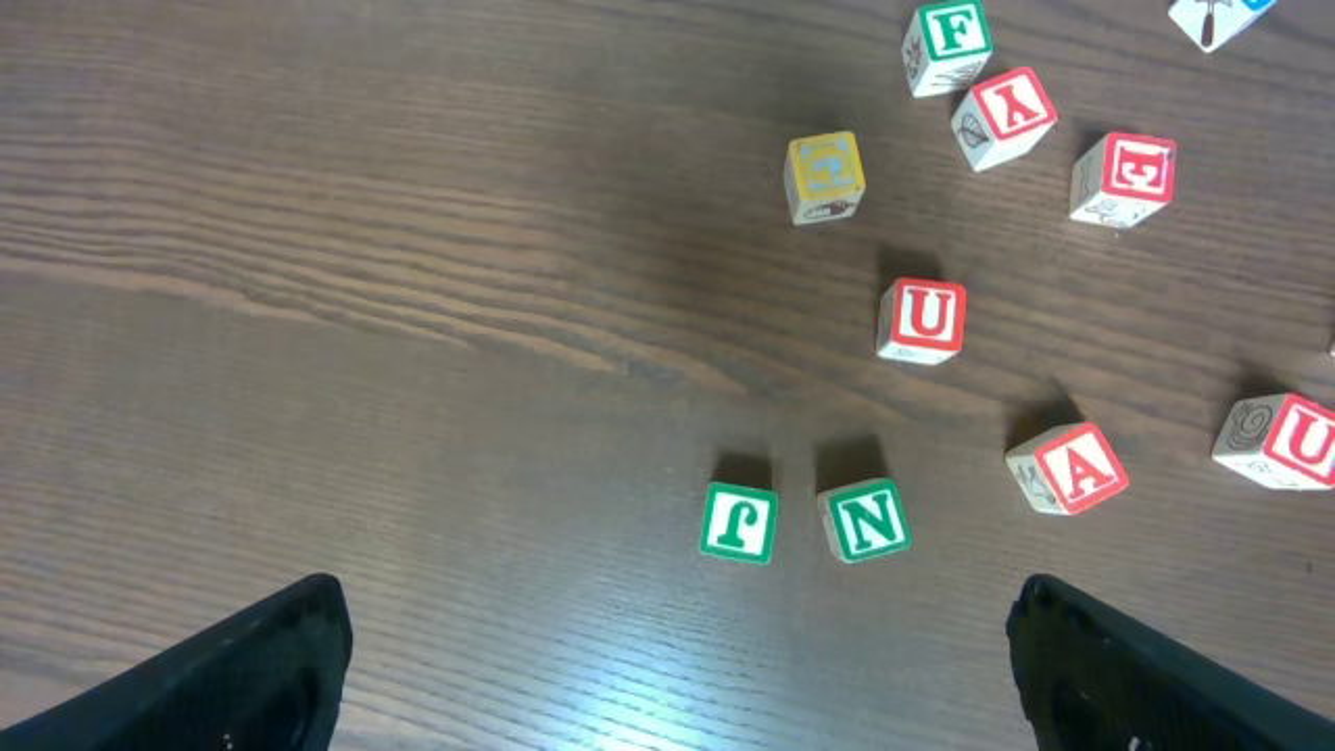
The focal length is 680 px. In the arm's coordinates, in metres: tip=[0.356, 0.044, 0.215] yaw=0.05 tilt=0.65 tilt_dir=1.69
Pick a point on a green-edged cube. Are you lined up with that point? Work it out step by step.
Green-edged cube: pixel (743, 507)
Spot straight below the gripper: (693, 542)
Gap right in the picture ~ 0.022 m
Gap up in the picture ~ 0.016 m
Picture right, in the arm's axes = (cos(yaw), sin(yaw)) = (cos(0.05), sin(0.05)) = (0.999, 0.050)
Picture up, in the arm's axes = (-sin(yaw), cos(yaw)) = (-0.050, 0.999)
Move = gap right * picture right + gap up * picture up = 0.022 * (0.999, 0.050) + 0.016 * (-0.050, 0.999) = (0.021, 0.017) m
Target = tip + move = (0.356, 0.044) + (0.021, 0.017) = (0.377, 0.061) m
Distance to move = sqrt(0.021**2 + 0.017**2) = 0.027 m
Lined up (within 0.02 m)? 0.027 >= 0.02, so no
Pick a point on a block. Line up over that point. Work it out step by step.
Block: pixel (948, 40)
Spot straight below the gripper: (693, 542)
Gap right in the picture ~ 0.119 m
Gap up in the picture ~ 0.231 m
Picture right, in the arm's axes = (cos(yaw), sin(yaw)) = (cos(0.05), sin(0.05)) = (0.999, 0.050)
Picture up, in the arm's axes = (-sin(yaw), cos(yaw)) = (-0.050, 0.999)
Move = gap right * picture right + gap up * picture up = 0.119 * (0.999, 0.050) + 0.231 * (-0.050, 0.999) = (0.107, 0.237) m
Target = tip + move = (0.356, 0.044) + (0.107, 0.237) = (0.463, 0.281) m
Distance to move = sqrt(0.107**2 + 0.237**2) = 0.260 m
Lined up already (within 0.02 m)? 0.260 >= 0.02, so no
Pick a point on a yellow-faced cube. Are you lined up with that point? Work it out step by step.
Yellow-faced cube: pixel (822, 170)
Spot straight below the gripper: (693, 542)
Gap right in the picture ~ 0.058 m
Gap up in the picture ~ 0.167 m
Picture right, in the arm's axes = (cos(yaw), sin(yaw)) = (cos(0.05), sin(0.05)) = (0.999, 0.050)
Picture up, in the arm's axes = (-sin(yaw), cos(yaw)) = (-0.050, 0.999)
Move = gap right * picture right + gap up * picture up = 0.058 * (0.999, 0.050) + 0.167 * (-0.050, 0.999) = (0.050, 0.170) m
Target = tip + move = (0.356, 0.044) + (0.050, 0.170) = (0.406, 0.214) m
Distance to move = sqrt(0.050**2 + 0.170**2) = 0.177 m
Lined up (within 0.02 m)? 0.177 >= 0.02, so no
